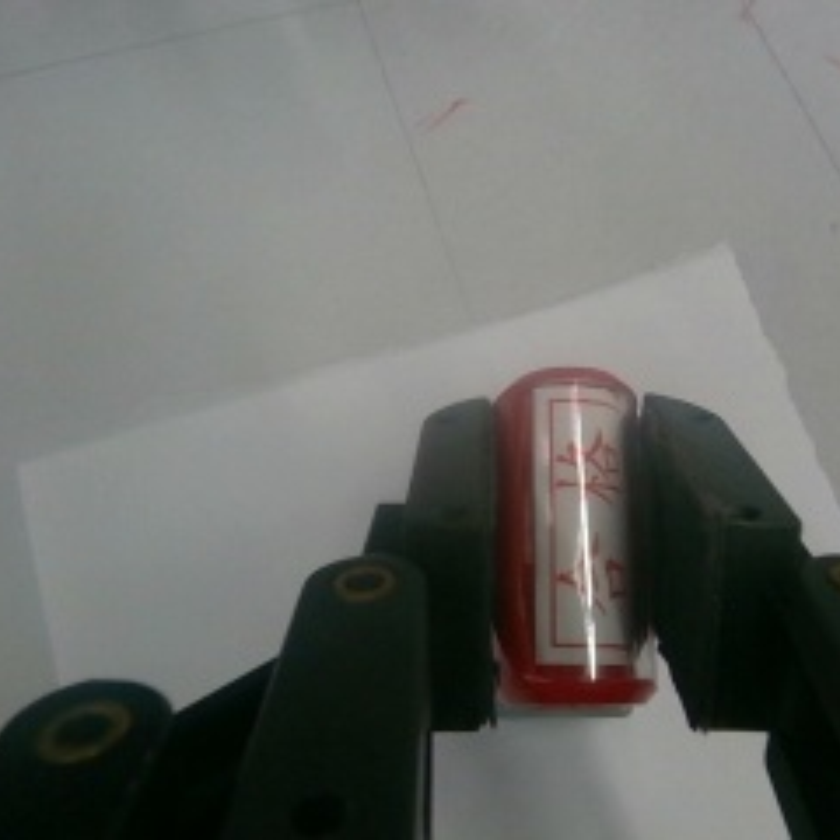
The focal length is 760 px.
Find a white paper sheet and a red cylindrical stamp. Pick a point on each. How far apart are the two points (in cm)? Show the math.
White paper sheet: pixel (187, 516), depth ≈ 14.0 cm
Red cylindrical stamp: pixel (568, 628), depth ≈ 8.6 cm
Offset across the image ≈ 6.6 cm
Depth offset = 14.0 − 8.6 = 5.4 cm
Distance = √(offset across the image² + depth offset²) = √(6.6² + 5.4²) = 8.5 cm
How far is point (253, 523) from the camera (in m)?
0.14
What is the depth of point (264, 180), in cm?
16.6
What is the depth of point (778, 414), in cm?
15.1
